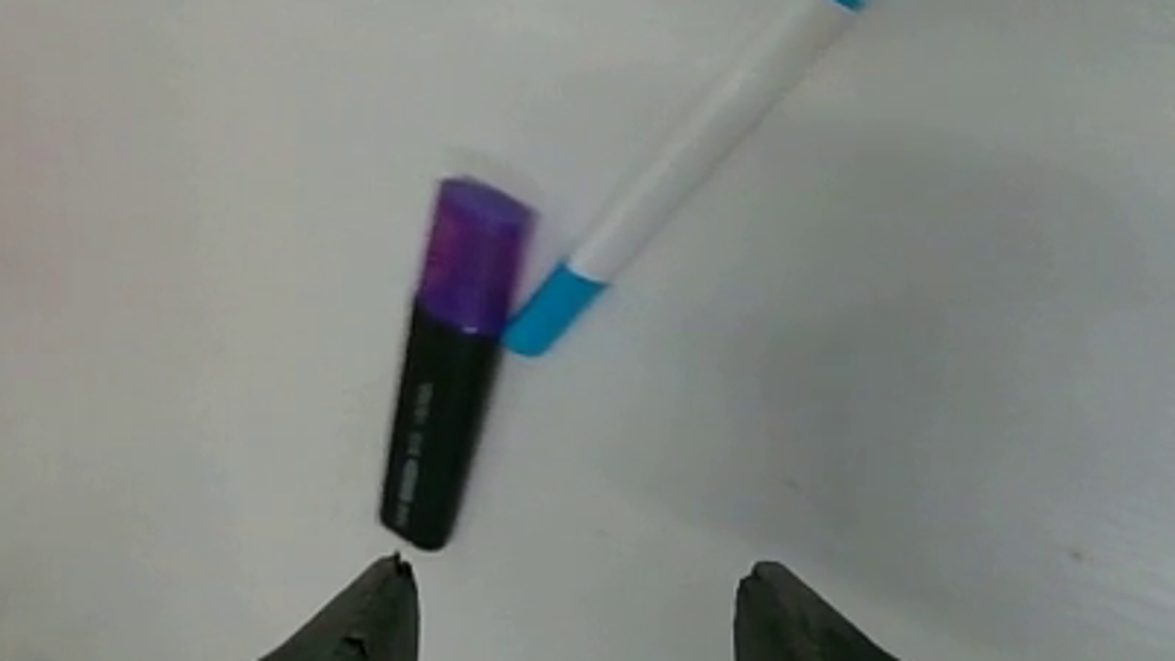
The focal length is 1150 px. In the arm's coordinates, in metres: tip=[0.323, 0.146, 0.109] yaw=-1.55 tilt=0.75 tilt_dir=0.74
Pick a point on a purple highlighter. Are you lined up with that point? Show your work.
Purple highlighter: at (451, 358)
Where the gripper would land if it went straight down: (881, 360)
Gap right in the picture ≈ -0.108 m
Gap up in the picture ≈ -0.012 m
Picture right, in the arm's axes = (cos(yaw), sin(yaw)) = (cos(-1.55), sin(-1.55)) = (0.021, -1.000)
Picture up, in the arm's axes = (-sin(yaw), cos(yaw)) = (1.000, 0.021)
Move = gap right · picture right + gap up · picture up = -0.108 · (0.021, -1.000) + (-0.012) · (1.000, 0.021) = (-0.014, 0.108) m
New position = tip + move = (0.323, 0.146) + (-0.014, 0.108) = (0.309, 0.254) m
Length of the move = √((-0.014)² + 0.108²) = 0.109 m
Lined up (within 0.02 m)? 0.109 ≥ 0.02, so no
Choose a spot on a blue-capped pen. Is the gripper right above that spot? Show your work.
Blue-capped pen: at (694, 150)
Where the gripper would land if it went straight down: (881, 360)
Gap right in the picture ≈ -0.045 m
Gap up in the picture ≈ 0.043 m
Picture right, in the arm's axes = (cos(yaw), sin(yaw)) = (cos(-1.55), sin(-1.55)) = (0.021, -1.000)
Picture up, in the arm's axes = (-sin(yaw), cos(yaw)) = (1.000, 0.021)
Move = gap right · picture right + gap up · picture up = -0.045 · (0.021, -1.000) + 0.043 · (1.000, 0.021) = (0.042, 0.046) m
New position = tip + move = (0.323, 0.146) + (0.042, 0.046) = (0.365, 0.192) m
Length of the move = √(0.042² + 0.046²) = 0.062 m
Lined up (within 0.02 m)? 0.062 ≥ 0.02, so no
